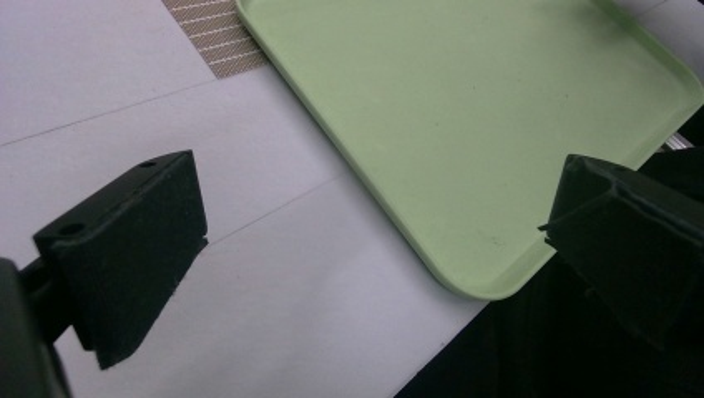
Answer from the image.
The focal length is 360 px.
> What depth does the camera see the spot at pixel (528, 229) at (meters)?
0.227 m
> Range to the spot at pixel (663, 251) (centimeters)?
6.0 cm
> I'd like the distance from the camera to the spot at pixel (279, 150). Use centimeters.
20.8 cm
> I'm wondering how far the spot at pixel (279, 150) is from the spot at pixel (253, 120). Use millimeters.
25 mm
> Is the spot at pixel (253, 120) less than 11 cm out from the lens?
No
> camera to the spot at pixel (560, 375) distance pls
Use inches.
8.1 in
